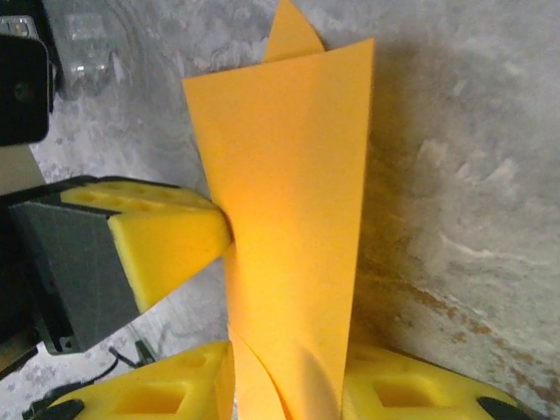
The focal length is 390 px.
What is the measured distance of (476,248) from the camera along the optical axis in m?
0.062

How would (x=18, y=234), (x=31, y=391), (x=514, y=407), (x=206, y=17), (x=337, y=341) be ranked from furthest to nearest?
1. (x=31, y=391)
2. (x=18, y=234)
3. (x=206, y=17)
4. (x=337, y=341)
5. (x=514, y=407)

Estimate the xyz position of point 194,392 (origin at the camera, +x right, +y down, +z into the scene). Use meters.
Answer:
(-0.015, 0.031, 0.067)

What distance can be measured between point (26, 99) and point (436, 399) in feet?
0.579

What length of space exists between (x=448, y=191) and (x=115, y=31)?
0.207 metres

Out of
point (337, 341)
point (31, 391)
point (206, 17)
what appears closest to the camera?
point (337, 341)

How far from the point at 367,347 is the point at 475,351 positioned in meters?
0.023

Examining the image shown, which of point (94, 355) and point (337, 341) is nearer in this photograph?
point (337, 341)

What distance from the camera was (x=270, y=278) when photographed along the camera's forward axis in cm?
11.7

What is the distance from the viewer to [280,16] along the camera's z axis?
0.086m

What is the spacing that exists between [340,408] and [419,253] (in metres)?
0.034

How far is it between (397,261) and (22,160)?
167 millimetres

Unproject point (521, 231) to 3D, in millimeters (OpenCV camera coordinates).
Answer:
(34, 3, 55)

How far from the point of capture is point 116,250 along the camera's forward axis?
127 mm

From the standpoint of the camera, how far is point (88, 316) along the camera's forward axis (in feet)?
0.458

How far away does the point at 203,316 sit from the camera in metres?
0.221

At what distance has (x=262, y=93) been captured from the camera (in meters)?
0.098

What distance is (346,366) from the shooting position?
0.075m

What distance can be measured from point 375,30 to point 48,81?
0.155m

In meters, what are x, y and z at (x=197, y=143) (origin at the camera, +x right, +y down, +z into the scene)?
(-0.032, -0.026, 0.151)

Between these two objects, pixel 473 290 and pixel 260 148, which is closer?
pixel 473 290

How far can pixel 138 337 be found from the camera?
0.604 meters

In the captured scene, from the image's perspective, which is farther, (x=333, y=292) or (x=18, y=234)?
(x=18, y=234)
